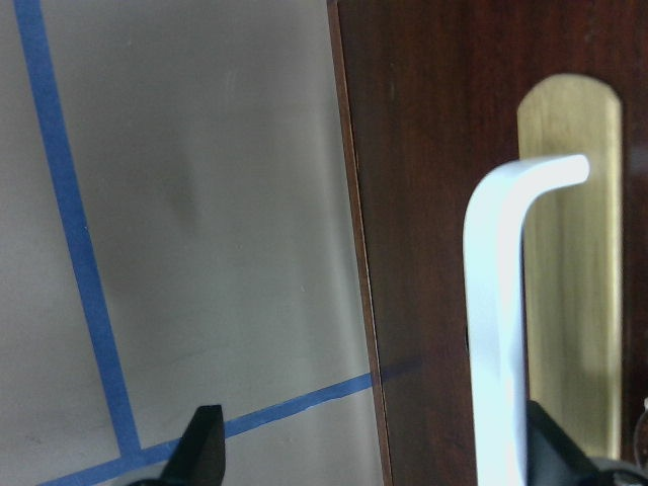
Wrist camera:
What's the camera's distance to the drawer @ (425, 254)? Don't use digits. Twenty-one centimetres.
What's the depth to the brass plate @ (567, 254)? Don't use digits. Thirteen centimetres.
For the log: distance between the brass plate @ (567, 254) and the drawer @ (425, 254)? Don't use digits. Nine centimetres.
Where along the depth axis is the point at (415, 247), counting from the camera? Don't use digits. Twenty-two centimetres.
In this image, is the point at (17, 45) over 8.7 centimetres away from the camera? Yes.
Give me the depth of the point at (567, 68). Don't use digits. Thirteen centimetres.
